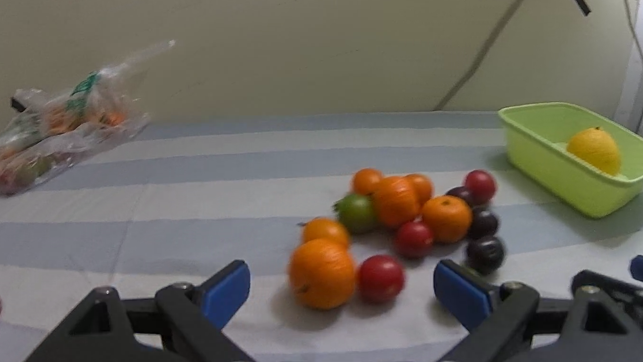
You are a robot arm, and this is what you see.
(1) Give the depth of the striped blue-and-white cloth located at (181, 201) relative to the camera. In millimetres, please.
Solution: 293 millimetres
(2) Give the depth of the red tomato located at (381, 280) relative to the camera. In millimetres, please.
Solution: 200 millimetres
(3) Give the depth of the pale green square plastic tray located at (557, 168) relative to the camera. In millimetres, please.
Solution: 281 millimetres
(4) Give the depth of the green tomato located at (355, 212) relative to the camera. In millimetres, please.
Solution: 252 millimetres
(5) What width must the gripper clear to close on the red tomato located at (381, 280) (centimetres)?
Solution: 2.8 centimetres
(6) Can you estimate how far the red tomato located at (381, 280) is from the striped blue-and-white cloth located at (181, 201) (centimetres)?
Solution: 19.7 centimetres
